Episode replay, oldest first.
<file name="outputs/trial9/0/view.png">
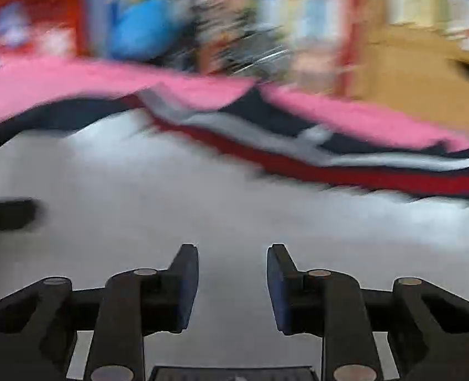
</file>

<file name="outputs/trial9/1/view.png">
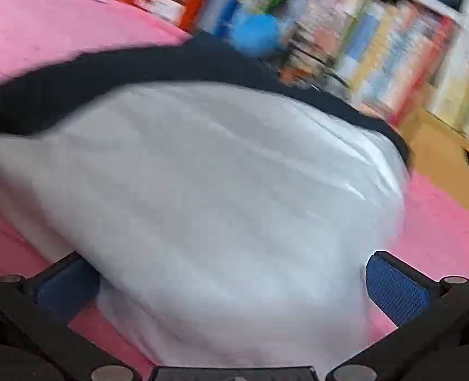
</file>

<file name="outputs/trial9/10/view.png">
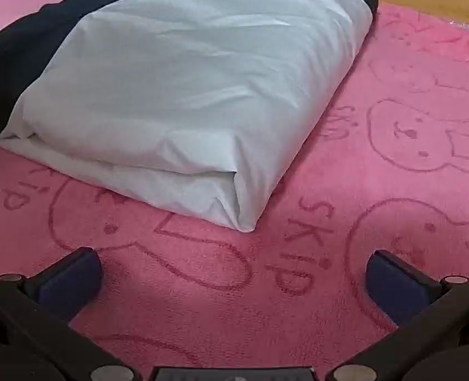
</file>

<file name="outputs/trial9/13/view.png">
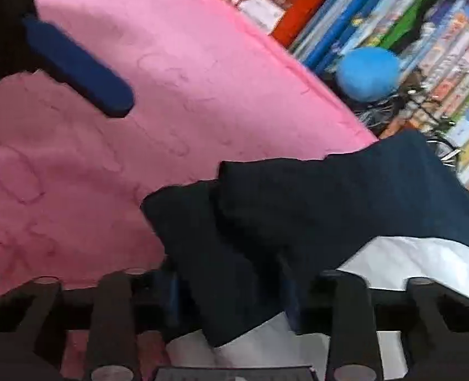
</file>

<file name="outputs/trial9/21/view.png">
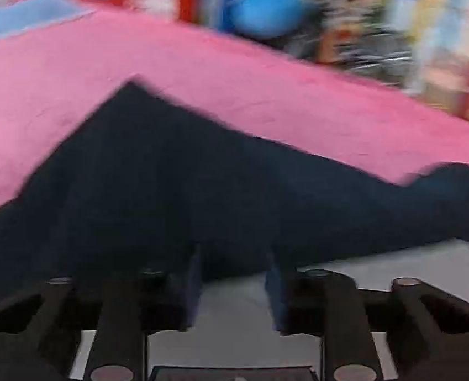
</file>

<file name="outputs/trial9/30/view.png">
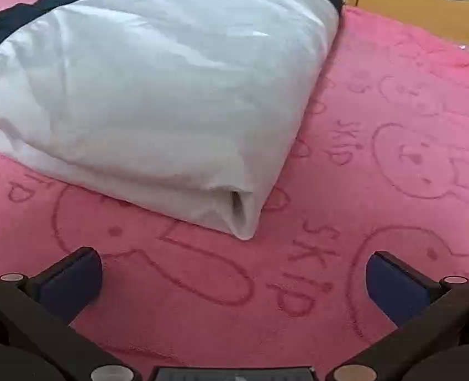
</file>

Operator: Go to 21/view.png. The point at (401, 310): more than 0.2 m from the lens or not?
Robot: Nope
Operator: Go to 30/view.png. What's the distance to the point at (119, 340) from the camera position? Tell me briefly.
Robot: Its depth is about 0.133 m.
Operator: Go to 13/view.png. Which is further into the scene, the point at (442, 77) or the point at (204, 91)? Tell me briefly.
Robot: The point at (442, 77) is the farther one.
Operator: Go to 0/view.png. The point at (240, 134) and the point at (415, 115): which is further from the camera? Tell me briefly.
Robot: The farther one is the point at (415, 115).
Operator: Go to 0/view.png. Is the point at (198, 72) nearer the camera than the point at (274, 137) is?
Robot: Nope
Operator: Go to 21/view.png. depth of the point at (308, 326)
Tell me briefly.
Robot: About 0.094 m.
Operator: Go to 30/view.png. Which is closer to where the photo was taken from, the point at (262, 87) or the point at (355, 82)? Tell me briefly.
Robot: The closer one is the point at (262, 87).
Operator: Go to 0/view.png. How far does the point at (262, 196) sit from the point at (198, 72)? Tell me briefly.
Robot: Around 0.303 m.
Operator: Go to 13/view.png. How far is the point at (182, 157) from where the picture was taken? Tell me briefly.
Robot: Somewhere near 0.238 m.
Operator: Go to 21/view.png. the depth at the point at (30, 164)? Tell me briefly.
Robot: Its depth is about 0.271 m.
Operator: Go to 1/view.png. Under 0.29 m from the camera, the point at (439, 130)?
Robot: Nope
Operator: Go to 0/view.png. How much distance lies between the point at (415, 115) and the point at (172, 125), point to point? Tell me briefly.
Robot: Just about 0.239 m.
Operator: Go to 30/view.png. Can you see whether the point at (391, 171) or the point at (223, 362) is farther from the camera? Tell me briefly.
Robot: The point at (391, 171) sits farther back.
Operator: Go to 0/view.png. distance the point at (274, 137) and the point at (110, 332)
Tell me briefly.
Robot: I'd say 0.248 m.
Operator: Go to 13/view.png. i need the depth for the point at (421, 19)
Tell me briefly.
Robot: The camera is 0.442 m from the point at (421, 19).
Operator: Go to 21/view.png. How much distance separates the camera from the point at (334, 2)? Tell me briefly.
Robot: 0.423 m or so.
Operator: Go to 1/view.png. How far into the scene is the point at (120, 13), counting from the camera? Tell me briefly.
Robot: I'd estimate 0.615 m.
